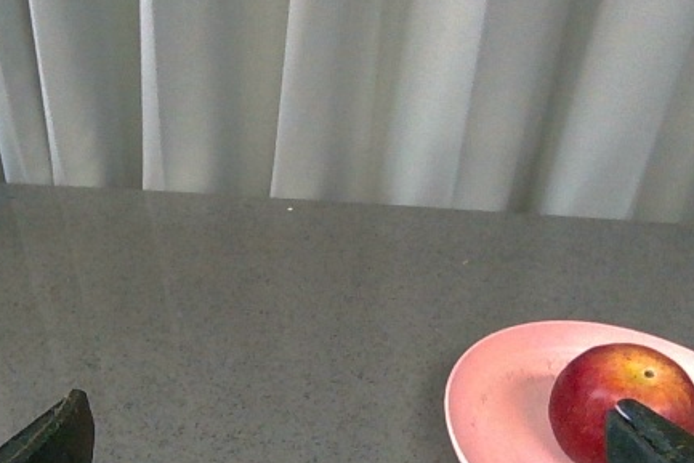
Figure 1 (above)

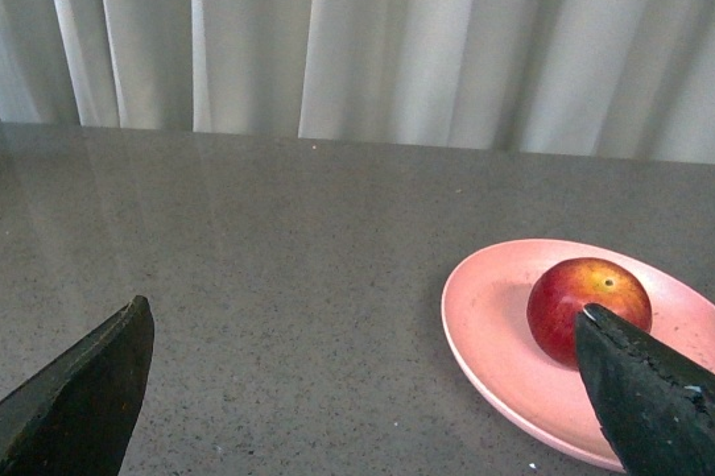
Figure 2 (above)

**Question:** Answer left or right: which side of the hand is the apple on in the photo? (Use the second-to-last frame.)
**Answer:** Right

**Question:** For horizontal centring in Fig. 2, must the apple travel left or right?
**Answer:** Left

